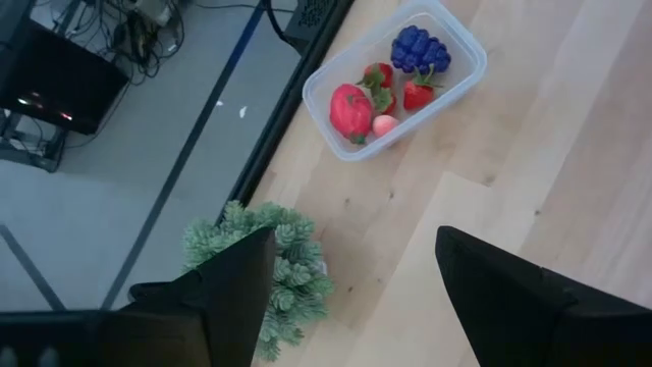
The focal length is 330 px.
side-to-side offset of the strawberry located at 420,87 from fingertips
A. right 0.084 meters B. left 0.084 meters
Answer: A. right 0.084 meters
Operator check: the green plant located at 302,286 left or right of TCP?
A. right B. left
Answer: B. left
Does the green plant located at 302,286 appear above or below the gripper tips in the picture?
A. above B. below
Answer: B. below
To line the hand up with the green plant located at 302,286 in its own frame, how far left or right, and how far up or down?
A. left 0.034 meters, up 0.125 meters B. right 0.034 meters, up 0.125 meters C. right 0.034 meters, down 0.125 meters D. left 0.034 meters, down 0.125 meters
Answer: D. left 0.034 meters, down 0.125 meters
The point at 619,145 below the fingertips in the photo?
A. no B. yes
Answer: A. no
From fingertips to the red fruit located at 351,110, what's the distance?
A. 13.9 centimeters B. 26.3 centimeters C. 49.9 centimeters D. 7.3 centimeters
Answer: B. 26.3 centimeters
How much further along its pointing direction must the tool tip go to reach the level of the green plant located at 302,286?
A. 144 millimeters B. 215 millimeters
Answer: A. 144 millimeters
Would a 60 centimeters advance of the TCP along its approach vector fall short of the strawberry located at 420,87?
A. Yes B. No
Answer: B. No
